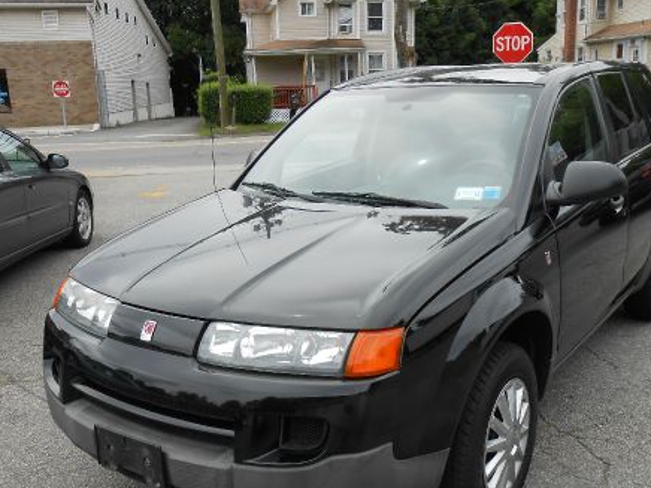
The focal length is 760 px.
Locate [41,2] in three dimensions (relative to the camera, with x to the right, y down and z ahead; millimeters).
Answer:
(-12404, -10538, 34053)

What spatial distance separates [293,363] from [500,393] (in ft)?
2.89

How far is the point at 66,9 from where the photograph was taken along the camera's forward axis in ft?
113

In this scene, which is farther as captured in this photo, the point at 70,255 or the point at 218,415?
the point at 70,255

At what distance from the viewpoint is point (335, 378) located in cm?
232

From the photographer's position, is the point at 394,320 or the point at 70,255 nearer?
the point at 394,320

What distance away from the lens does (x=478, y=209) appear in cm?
317

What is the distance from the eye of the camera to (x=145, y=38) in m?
46.0

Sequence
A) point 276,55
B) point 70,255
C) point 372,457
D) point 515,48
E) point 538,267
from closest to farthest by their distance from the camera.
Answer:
point 372,457
point 538,267
point 70,255
point 515,48
point 276,55

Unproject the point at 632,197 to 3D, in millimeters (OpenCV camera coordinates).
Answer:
(1748, -263, 4259)

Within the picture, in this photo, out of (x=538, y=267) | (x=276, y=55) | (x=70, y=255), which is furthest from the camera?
(x=276, y=55)

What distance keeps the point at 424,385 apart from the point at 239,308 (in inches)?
25.9

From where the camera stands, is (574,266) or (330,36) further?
(330,36)

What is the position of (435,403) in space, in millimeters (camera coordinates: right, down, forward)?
(361, 526, 2453)

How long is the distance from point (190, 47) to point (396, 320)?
5120cm

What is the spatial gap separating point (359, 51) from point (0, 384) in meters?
38.1

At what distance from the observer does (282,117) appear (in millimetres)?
33356

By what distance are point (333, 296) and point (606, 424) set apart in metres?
2.03

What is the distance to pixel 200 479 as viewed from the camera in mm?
2404

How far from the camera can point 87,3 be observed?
3410 centimetres

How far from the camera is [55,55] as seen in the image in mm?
34464

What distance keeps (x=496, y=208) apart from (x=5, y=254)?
4.55 m

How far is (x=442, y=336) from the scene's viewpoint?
2483mm
